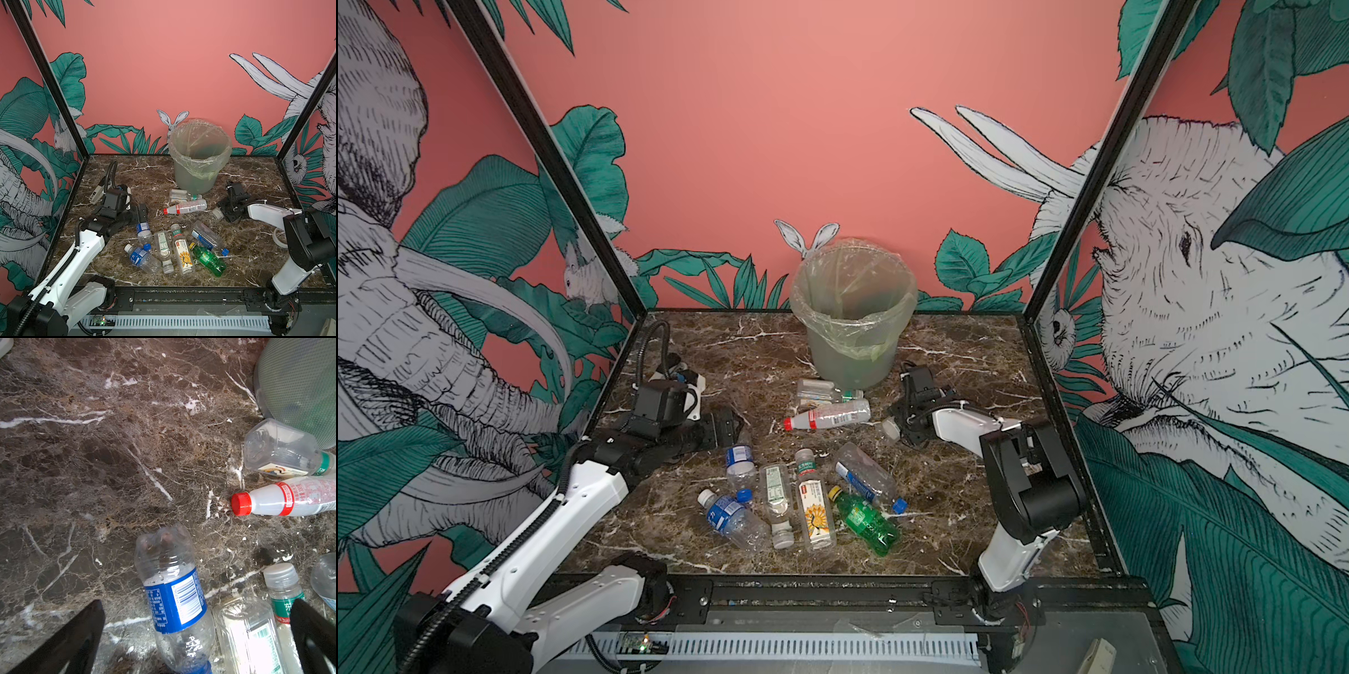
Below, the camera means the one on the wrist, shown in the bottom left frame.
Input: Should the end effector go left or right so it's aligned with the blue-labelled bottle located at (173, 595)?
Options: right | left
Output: left
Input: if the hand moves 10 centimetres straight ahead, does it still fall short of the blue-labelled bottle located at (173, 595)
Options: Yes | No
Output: No
